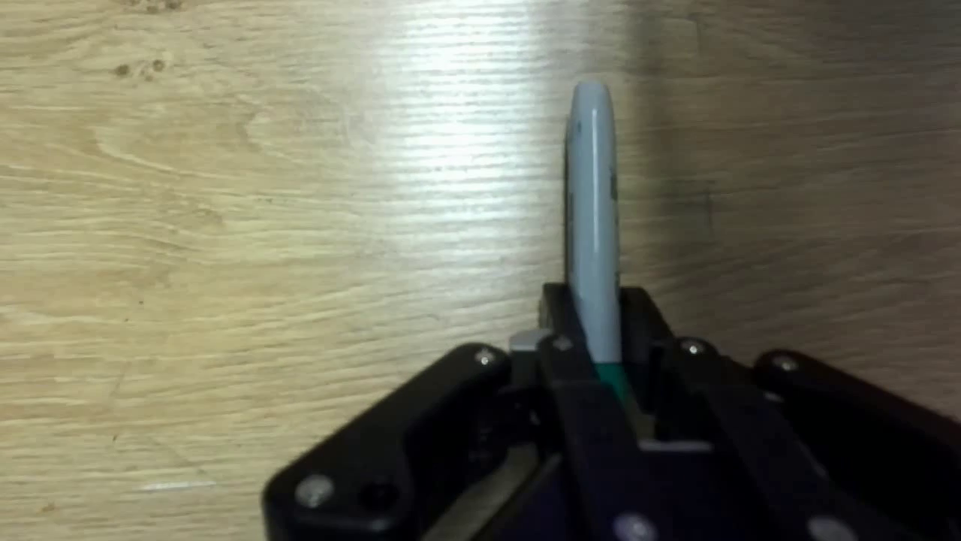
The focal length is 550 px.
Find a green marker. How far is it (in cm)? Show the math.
Pixel: (592, 202)
Opposite edges: (566, 223), (617, 222)
Size in pixels = √((617 - 566)² + (223 - 222)²) = 51 px
True size ≈ 1.5 cm
Distance from the camera = focal length · true size / size in pixels = 550 · 1.5 / 51 = 16.2 cm
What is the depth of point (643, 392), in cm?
14.3
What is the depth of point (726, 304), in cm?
17.7
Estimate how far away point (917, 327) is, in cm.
17.7
